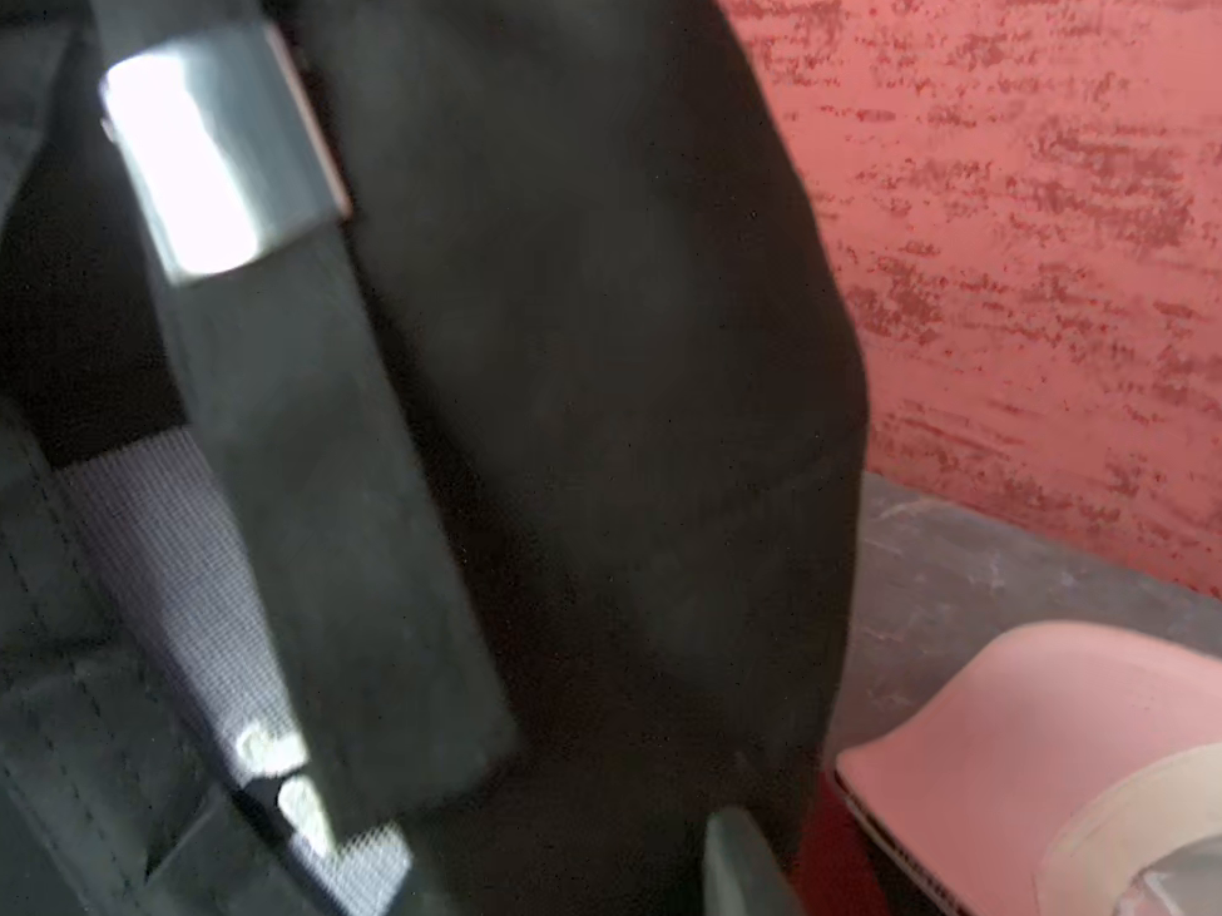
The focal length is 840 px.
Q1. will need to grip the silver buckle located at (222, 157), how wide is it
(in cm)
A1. around 1.7 cm

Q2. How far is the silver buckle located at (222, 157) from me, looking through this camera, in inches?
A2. around 3.2 in

